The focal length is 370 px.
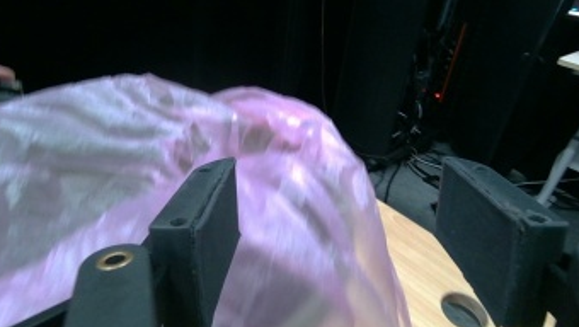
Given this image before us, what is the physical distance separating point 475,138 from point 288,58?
0.920 metres

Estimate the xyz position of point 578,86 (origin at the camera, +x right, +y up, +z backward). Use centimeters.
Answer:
(119.4, 32.0, -145.7)

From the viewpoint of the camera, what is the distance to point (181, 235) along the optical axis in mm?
69

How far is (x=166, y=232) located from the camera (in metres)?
0.069

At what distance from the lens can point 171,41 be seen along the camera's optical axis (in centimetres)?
134.4

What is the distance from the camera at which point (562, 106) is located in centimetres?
152.6

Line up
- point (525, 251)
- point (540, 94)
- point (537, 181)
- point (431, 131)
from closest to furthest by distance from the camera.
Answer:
point (525, 251)
point (540, 94)
point (537, 181)
point (431, 131)

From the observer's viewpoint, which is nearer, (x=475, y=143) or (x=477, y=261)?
(x=477, y=261)

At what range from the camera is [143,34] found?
1277 millimetres

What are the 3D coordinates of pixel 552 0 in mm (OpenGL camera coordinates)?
(934, 577, -1250)

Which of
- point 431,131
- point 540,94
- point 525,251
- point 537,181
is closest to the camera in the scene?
point 525,251

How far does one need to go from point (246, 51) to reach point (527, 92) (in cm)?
112.9

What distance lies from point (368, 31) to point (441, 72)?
0.613 metres

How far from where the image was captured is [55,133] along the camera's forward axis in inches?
8.29

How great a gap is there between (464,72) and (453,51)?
0.389 feet

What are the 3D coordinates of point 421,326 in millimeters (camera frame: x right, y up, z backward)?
(133, -164, -367)

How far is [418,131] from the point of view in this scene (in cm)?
191.3

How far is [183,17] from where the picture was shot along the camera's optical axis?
1.324 metres

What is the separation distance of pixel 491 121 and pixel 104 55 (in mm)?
1509

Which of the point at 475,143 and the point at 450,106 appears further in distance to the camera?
the point at 450,106

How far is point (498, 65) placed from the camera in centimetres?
150.1

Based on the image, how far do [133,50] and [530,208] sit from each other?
4.597 feet
